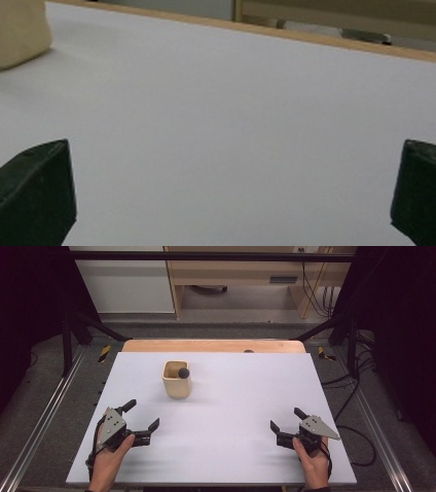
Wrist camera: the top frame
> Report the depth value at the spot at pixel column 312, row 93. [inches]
about 12.2 in
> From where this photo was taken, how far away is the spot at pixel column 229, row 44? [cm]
about 40.7 cm
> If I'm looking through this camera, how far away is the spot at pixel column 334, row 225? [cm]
about 18.5 cm
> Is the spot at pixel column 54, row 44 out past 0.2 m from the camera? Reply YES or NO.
YES
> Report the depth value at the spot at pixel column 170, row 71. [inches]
about 13.6 in
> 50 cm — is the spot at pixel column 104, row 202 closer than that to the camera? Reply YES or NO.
YES
